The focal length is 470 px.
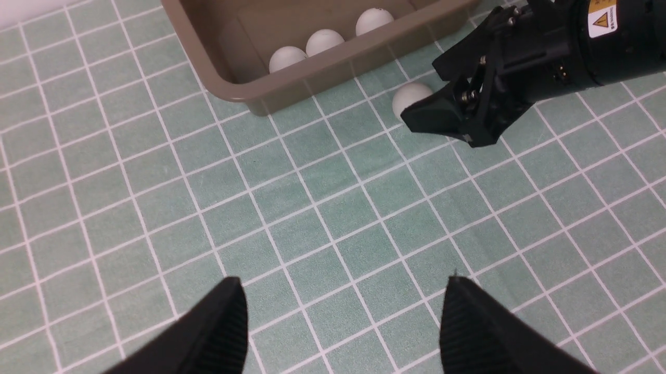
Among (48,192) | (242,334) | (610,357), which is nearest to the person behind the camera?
(242,334)

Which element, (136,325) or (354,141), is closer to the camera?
(136,325)

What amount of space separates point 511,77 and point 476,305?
0.892ft

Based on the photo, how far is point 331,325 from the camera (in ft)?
1.268

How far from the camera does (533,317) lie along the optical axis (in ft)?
1.286

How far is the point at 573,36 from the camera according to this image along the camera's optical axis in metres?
0.291

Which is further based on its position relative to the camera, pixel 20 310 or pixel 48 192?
pixel 48 192

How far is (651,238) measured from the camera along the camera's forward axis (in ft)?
1.375

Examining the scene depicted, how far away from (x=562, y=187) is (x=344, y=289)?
0.223m

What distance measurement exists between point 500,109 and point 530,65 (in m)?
0.038

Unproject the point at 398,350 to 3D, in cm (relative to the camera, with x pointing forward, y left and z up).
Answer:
(38.0, -5.1, -12.7)

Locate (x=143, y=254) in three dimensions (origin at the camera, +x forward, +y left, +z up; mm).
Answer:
(405, 165, -52)

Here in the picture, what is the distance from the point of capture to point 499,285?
0.401 m

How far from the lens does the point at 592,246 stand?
415mm

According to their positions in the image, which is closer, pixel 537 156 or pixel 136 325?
pixel 136 325

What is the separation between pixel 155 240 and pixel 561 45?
346mm

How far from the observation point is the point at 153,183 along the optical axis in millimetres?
430

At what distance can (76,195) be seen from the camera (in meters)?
0.425

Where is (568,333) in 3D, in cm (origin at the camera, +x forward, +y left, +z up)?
(38.8, -19.2, -11.5)

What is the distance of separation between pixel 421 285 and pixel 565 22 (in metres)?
0.225

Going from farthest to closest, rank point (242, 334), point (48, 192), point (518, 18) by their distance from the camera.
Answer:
point (48, 192), point (518, 18), point (242, 334)

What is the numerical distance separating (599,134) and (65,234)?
19.70 inches

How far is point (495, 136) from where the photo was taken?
1.151 feet
